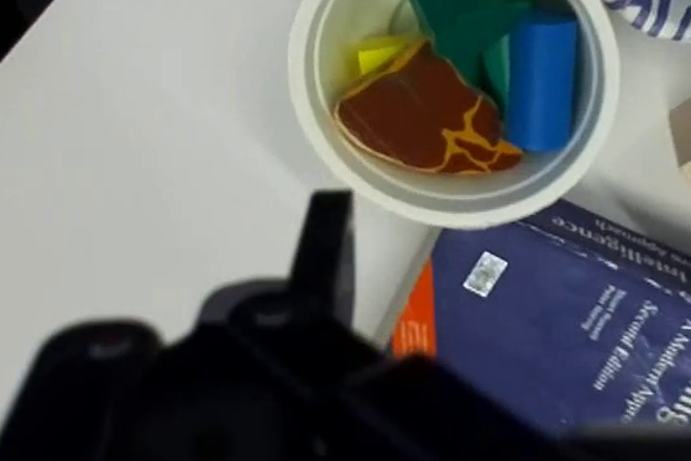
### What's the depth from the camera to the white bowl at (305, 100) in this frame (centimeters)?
44.2 cm

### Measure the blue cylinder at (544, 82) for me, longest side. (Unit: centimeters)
7.0 cm

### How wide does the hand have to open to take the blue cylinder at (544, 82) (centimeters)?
3.4 cm

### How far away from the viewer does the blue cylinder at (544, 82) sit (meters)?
0.436 m

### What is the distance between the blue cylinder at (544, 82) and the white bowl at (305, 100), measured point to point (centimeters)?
11.6 cm

